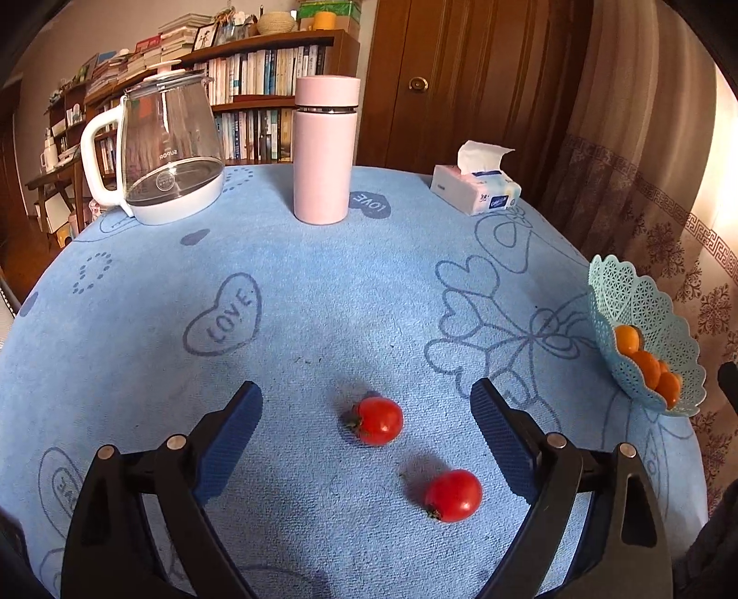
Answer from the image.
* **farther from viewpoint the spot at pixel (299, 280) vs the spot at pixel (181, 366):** The spot at pixel (299, 280).
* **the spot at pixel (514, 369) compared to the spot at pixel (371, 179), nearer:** The spot at pixel (514, 369).
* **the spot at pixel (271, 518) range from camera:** 10.5 centimetres.
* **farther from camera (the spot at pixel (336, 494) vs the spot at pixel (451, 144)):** The spot at pixel (451, 144).
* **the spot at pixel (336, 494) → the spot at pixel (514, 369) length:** 15.2 centimetres.
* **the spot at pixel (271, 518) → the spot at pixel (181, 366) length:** 11.2 centimetres.
